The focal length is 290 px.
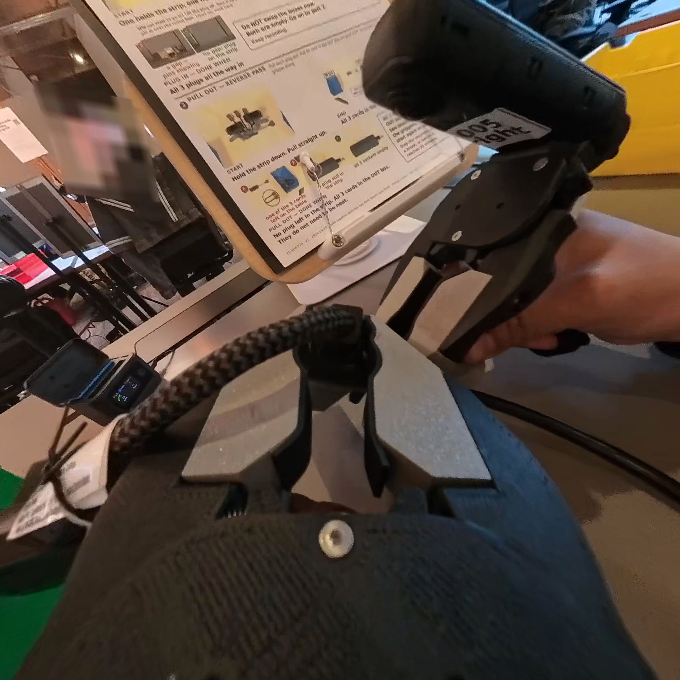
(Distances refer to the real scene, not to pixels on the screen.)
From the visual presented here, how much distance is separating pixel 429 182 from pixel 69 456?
13.78 inches

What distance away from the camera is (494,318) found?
0.122 m

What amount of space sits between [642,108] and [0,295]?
2321 millimetres

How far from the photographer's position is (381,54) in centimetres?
10.2

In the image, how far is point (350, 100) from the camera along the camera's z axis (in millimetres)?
300

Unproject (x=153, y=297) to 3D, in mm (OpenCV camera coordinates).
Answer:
(-1810, -411, 2769)

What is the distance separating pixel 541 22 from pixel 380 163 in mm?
2032

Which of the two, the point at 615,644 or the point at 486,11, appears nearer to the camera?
the point at 615,644

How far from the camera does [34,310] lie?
1.604 m

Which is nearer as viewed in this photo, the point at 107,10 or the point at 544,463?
the point at 544,463

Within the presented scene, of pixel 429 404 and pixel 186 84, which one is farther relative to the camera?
pixel 186 84

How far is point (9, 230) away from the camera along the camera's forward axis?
1.282 m

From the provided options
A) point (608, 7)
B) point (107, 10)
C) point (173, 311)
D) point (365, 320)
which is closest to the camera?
point (365, 320)

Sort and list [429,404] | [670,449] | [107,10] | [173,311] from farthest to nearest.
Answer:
1. [173,311]
2. [107,10]
3. [670,449]
4. [429,404]

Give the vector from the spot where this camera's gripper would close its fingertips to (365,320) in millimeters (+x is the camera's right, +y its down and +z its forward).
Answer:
(12, 6, -28)

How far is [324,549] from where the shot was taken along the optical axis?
0.163ft

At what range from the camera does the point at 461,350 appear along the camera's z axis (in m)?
0.132

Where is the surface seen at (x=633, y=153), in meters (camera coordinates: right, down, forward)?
(0.337, -0.214, 0.328)

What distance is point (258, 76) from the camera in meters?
0.268

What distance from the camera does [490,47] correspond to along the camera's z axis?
0.320 ft

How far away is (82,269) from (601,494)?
2.030 m

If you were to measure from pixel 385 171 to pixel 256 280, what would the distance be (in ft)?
0.953

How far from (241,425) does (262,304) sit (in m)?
0.379

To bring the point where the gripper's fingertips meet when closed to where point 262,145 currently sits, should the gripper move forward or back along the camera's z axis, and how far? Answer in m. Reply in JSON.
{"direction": "forward", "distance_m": 0.116}

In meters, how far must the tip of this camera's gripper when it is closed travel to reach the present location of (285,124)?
0.236

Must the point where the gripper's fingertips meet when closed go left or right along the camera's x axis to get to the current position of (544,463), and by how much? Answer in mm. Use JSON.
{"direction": "right", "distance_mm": 123}

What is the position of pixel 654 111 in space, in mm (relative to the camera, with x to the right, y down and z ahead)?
(325, -235, 294)
